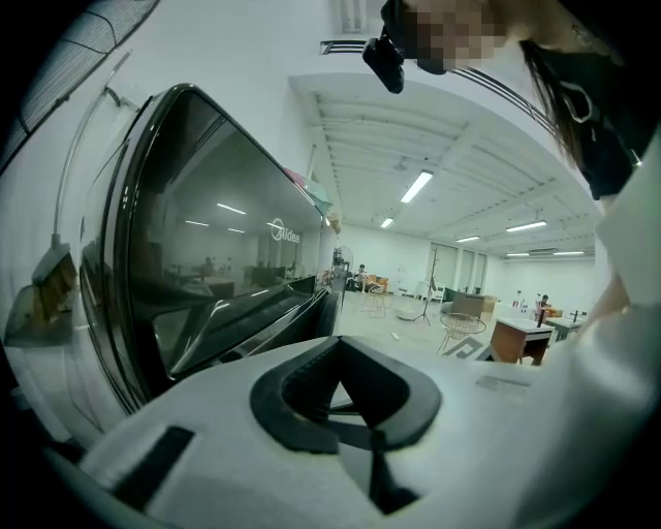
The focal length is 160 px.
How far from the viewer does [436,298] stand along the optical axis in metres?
5.51

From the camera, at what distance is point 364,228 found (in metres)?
5.37

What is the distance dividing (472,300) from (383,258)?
3.03m

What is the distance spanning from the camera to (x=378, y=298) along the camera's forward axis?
4.79 metres

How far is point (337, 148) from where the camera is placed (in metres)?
2.26

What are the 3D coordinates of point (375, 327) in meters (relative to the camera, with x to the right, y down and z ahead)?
(0.700, 1.131, 2.551)

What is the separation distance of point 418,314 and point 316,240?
3994 millimetres

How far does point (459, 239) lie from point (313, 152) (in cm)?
529.1

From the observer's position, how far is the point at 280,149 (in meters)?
1.24

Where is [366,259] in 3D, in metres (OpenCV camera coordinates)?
(1.089, -0.074, 5.396)

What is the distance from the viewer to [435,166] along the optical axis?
2.06m

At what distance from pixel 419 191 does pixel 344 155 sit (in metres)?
1.85

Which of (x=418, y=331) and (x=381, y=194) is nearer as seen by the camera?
(x=418, y=331)

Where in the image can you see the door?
(207, 258)

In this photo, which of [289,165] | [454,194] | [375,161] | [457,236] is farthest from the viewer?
[457,236]

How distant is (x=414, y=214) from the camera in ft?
14.14

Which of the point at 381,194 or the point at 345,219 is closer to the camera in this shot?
the point at 381,194

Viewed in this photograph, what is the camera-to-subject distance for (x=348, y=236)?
5479mm
